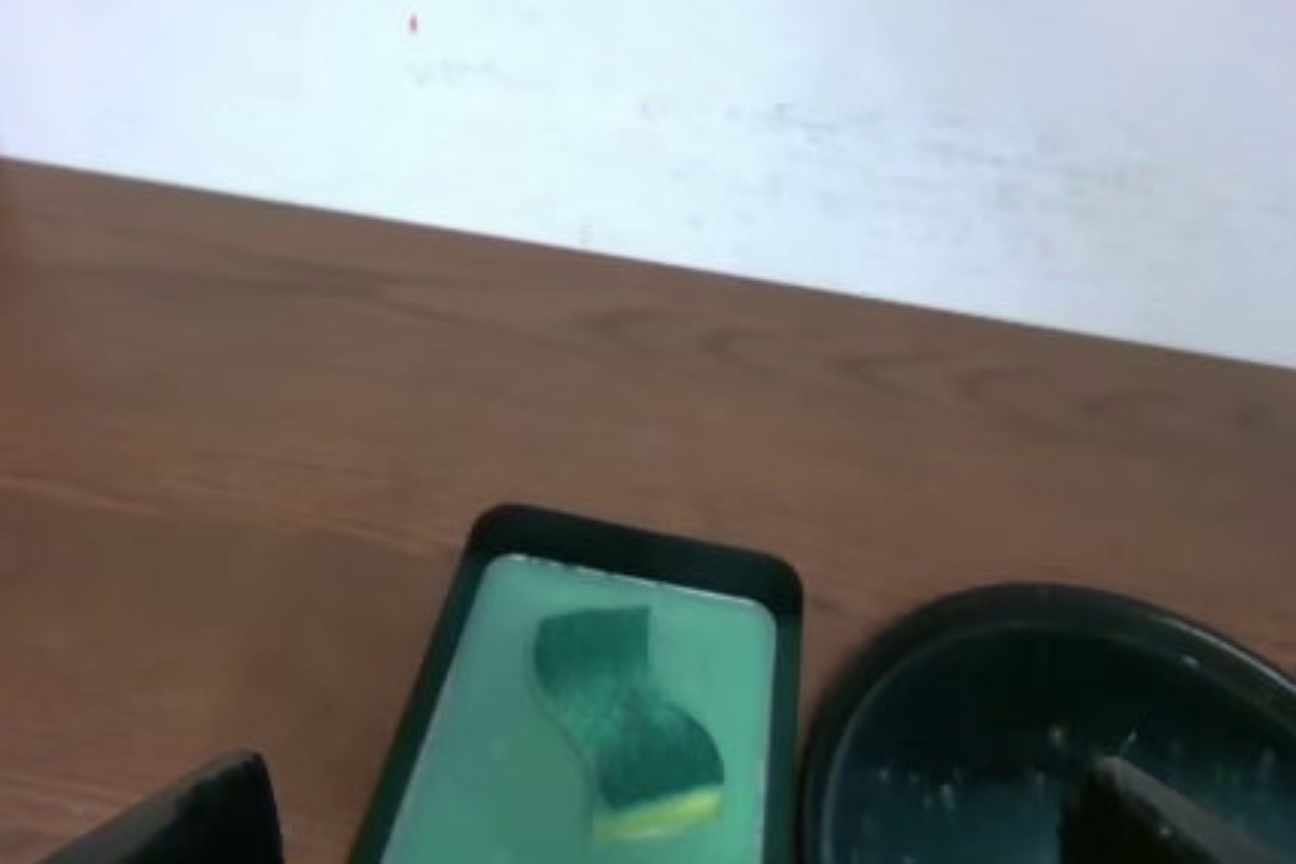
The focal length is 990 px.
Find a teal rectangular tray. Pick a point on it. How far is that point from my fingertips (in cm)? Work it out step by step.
Where the fingertips would meet: at (664, 807), depth ≈ 9.5 cm
Teal rectangular tray: at (454, 819), depth ≈ 46.1 cm
Forward = object depth − fingertip depth = 46.1 − 9.5 = 36.6 cm
Right of the fingertips ≈ -10.2 cm
Down from the fingertips ≈ 13.6 cm
Total distance = √(forward² + right² + down²) = √(36.6² + (-10.2)² + 13.6²) = 40.4 cm
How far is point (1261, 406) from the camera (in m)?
0.822
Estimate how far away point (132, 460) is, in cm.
60.3
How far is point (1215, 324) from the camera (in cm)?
84.4
